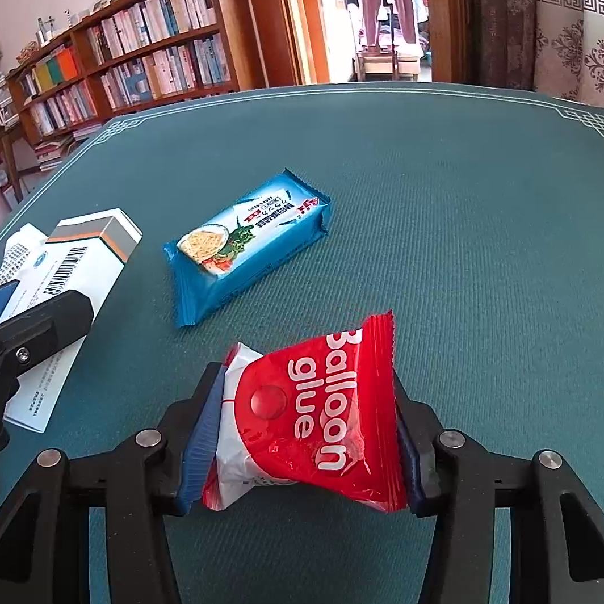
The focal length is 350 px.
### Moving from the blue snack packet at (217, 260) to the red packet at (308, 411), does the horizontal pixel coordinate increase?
Yes.

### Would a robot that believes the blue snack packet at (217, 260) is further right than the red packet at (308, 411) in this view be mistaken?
Yes.

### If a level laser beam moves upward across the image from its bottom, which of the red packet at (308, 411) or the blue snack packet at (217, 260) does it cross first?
The red packet.

